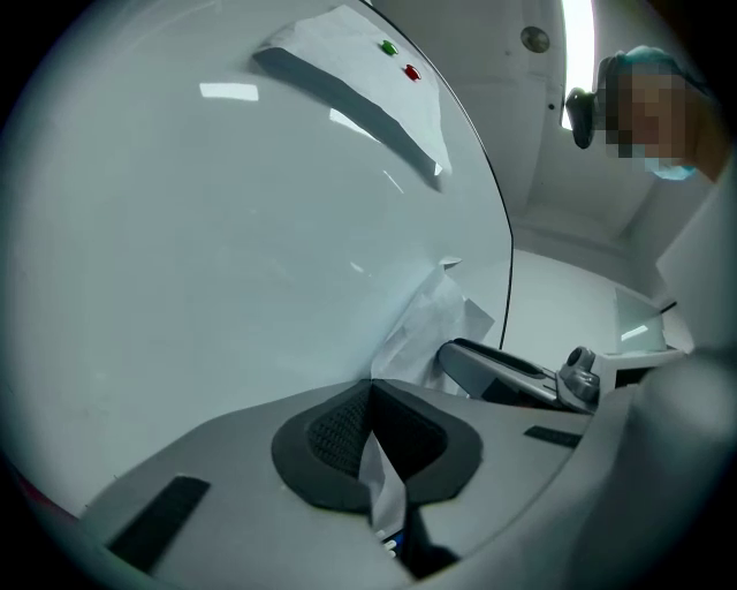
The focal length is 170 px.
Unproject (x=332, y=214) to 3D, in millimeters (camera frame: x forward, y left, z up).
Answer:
(87, 20, 43)

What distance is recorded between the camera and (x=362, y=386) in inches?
3.81

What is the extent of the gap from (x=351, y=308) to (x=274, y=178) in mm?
77

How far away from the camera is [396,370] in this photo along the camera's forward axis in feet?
0.426

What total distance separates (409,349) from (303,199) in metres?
0.128

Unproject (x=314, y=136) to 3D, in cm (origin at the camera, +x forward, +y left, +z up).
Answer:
(7.6, 3.2, 9.0)

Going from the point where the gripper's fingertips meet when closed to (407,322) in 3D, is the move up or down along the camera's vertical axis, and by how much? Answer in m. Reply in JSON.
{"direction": "up", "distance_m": 0.032}

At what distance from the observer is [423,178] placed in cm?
14.1

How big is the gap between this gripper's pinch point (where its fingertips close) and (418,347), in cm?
4.7

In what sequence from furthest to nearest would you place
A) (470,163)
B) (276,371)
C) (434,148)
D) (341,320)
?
(470,163)
(434,148)
(341,320)
(276,371)

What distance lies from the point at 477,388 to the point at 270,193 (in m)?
0.180

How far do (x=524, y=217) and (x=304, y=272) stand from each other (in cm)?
275.4

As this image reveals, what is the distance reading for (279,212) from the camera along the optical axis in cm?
6.9

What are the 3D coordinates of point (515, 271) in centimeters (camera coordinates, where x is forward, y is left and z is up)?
(137.9, -139.0, 22.4)

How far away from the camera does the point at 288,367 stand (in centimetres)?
7.4

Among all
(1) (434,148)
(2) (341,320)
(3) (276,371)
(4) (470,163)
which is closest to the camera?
(3) (276,371)

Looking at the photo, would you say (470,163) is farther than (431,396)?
Yes

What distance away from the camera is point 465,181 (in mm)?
215

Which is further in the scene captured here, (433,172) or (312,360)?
(433,172)

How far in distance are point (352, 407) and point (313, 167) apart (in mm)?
130

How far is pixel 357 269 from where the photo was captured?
3.86 inches

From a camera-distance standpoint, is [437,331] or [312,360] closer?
[312,360]

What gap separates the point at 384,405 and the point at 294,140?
6.14 inches

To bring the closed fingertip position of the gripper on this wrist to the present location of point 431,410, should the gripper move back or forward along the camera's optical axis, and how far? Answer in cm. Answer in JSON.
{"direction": "back", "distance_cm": 4.3}

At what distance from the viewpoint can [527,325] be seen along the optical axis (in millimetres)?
1119

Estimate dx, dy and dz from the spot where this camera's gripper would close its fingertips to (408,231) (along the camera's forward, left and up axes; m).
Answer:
(0.016, -0.021, 0.102)

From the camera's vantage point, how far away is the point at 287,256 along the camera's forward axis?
7.3 centimetres
